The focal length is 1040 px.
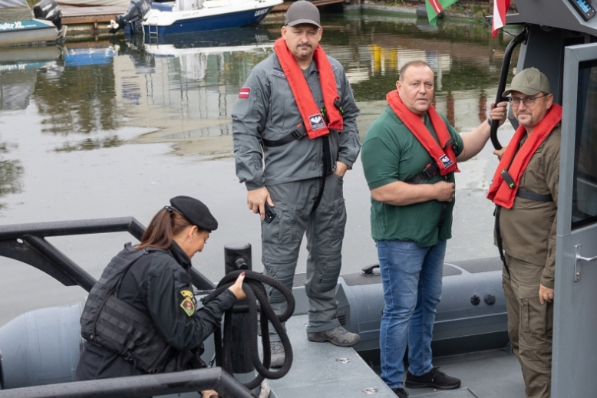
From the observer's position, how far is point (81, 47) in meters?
24.3

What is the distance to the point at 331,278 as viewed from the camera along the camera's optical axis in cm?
507

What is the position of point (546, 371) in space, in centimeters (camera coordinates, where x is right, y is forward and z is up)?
(103, 421, -71)

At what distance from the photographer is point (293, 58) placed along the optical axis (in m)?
5.01

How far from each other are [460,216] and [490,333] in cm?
430

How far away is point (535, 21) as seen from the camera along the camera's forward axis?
14.2 feet

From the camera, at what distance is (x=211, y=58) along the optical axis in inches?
846

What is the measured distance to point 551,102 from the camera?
4174 millimetres

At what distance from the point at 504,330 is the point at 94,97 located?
12.8 meters

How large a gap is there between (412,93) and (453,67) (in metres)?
14.7

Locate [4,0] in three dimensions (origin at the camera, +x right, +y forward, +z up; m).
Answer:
(-6.64, 24.67, 4.50)

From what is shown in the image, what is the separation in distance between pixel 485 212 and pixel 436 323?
459 centimetres

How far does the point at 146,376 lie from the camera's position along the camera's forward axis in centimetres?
344

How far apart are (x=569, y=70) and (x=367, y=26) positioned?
22731mm

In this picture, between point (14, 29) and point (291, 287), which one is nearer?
point (291, 287)

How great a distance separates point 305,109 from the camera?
4.93 meters

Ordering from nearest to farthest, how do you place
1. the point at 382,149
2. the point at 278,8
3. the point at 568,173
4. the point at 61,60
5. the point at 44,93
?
the point at 568,173, the point at 382,149, the point at 44,93, the point at 61,60, the point at 278,8

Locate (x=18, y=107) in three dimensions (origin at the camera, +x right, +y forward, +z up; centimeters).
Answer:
(-431, 1672, 140)

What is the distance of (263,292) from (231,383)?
1.83 ft

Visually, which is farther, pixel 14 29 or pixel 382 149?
pixel 14 29

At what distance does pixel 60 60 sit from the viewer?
22214 millimetres

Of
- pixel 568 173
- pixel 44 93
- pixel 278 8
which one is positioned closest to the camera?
pixel 568 173

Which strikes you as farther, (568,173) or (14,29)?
(14,29)
